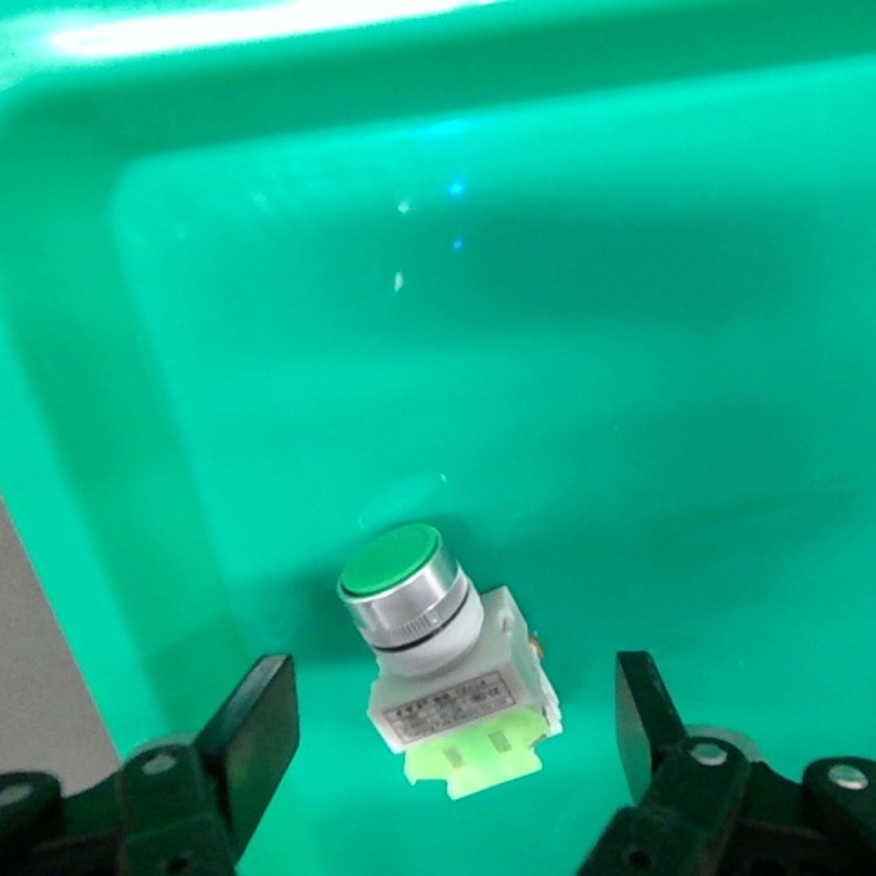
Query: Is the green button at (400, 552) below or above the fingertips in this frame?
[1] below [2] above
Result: 2
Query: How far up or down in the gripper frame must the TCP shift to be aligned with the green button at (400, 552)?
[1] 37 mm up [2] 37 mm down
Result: 1
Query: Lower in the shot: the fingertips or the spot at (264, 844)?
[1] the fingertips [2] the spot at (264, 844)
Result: 2
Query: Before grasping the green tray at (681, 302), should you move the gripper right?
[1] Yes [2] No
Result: 1
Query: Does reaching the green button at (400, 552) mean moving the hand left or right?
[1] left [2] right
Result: 1
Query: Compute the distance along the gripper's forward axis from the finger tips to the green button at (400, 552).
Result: 6 mm
